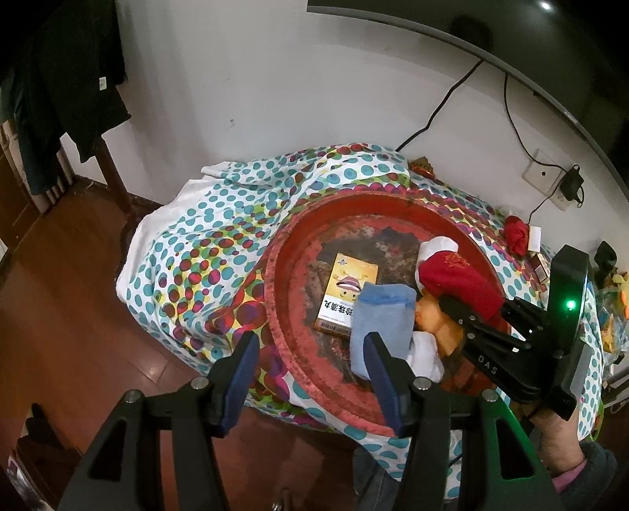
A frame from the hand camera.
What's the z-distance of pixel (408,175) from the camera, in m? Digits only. 0.416
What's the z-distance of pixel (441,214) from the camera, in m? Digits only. 0.331
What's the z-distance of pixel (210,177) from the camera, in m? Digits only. 0.604
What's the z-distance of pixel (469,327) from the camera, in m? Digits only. 0.171
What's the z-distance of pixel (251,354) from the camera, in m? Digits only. 0.103
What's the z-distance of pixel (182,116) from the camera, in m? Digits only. 0.576
